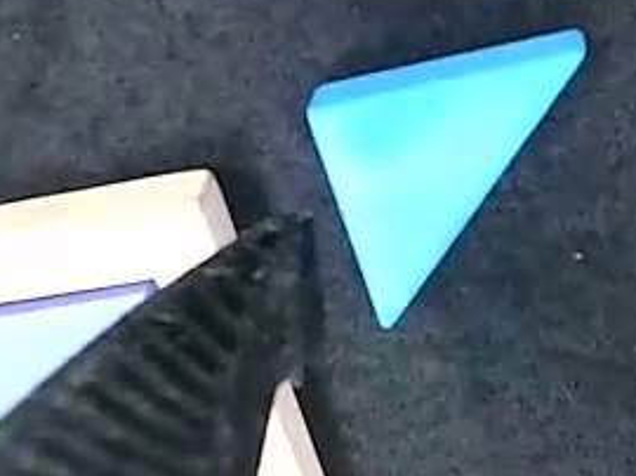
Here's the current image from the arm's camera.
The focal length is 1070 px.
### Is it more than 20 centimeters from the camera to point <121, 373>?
No.

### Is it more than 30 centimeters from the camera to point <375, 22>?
No.

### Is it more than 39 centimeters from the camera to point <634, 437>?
No.

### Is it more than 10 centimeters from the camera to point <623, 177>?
Yes.

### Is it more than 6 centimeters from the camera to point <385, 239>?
Yes.

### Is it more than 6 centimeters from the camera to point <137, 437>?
Yes.

